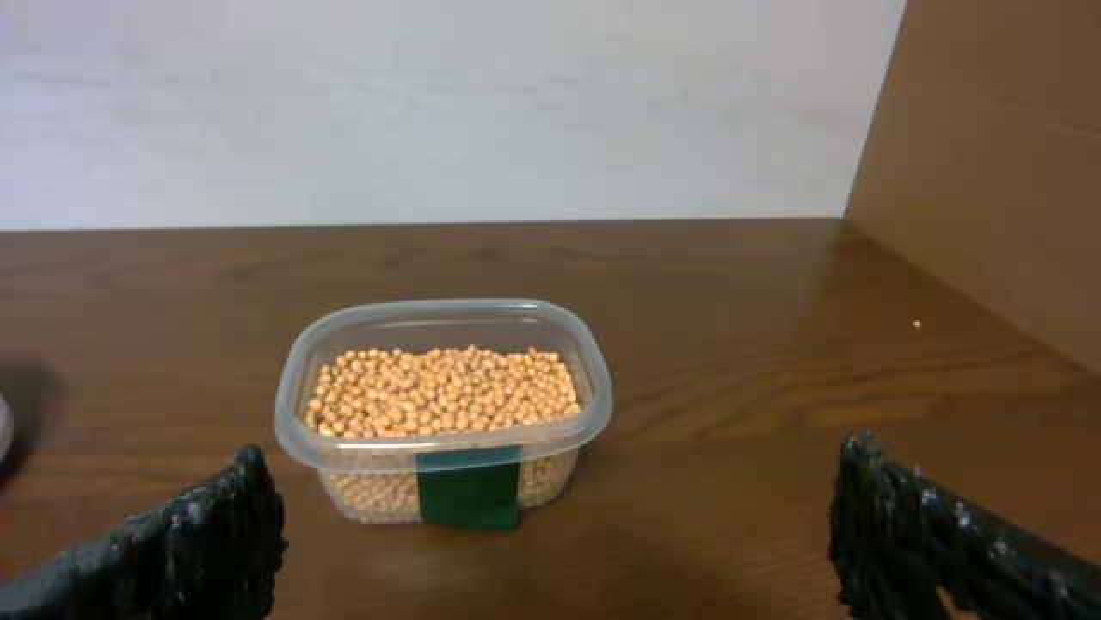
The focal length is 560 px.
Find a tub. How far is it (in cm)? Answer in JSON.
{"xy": [568, 405], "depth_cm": 27.2}
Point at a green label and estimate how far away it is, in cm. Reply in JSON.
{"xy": [468, 486], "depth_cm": 25.5}
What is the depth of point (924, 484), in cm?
7.8
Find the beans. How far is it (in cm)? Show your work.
Position in the image: (439, 388)
Opposite edges: (314, 395), (576, 386)
Size in pixels = sqrt((576 - 314)^2 + (395 - 386)^2) = 262 px
Actual size ≈ 12.9 cm
Depth = focal length * actual size / size in pixels = 560 * 12.9 / 262 = 27.6 cm
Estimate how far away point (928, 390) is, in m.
0.398
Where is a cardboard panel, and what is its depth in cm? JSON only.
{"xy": [998, 173], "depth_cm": 50.4}
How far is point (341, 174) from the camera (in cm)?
56.0
